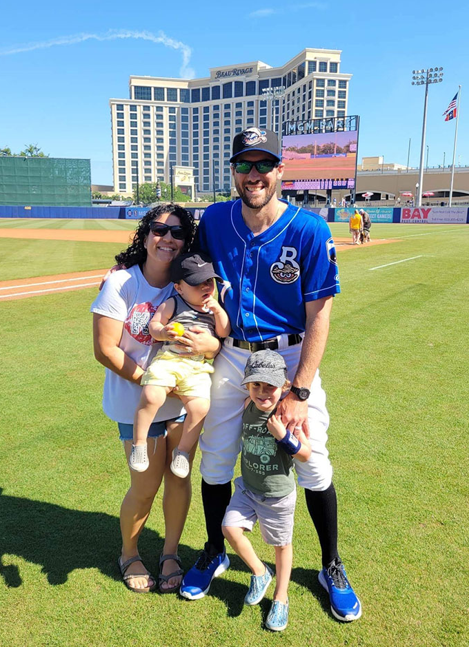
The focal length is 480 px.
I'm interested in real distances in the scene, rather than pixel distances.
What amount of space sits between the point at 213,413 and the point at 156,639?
113 centimetres

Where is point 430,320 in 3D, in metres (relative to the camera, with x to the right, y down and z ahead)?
(3.53, -0.05, 8.64)

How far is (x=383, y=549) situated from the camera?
9.72 ft

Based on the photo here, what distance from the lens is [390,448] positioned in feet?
13.7

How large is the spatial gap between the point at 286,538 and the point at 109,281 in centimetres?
166

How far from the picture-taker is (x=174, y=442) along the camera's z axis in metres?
2.72

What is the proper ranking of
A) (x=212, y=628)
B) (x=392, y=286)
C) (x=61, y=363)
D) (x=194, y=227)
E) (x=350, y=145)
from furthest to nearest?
(x=350, y=145)
(x=392, y=286)
(x=61, y=363)
(x=194, y=227)
(x=212, y=628)

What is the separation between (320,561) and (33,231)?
36.0 meters

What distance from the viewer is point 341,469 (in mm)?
3868

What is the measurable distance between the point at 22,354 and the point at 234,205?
489 cm

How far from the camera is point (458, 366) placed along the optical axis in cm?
623

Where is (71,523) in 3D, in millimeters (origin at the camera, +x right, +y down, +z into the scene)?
(-1093, 1340, 3216)

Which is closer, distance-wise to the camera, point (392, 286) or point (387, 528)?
point (387, 528)

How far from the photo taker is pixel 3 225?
4003 cm

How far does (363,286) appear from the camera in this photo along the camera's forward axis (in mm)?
11974

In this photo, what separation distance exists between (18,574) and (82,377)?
3249 mm

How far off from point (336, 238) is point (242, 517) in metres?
26.6

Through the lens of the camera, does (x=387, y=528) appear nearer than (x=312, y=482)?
No

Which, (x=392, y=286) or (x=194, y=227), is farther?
(x=392, y=286)

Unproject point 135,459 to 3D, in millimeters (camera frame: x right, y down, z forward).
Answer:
(-519, 716, 2517)

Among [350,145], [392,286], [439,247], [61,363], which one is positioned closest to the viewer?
[61,363]

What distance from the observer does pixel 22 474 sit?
3.75m

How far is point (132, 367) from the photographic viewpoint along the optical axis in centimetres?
261
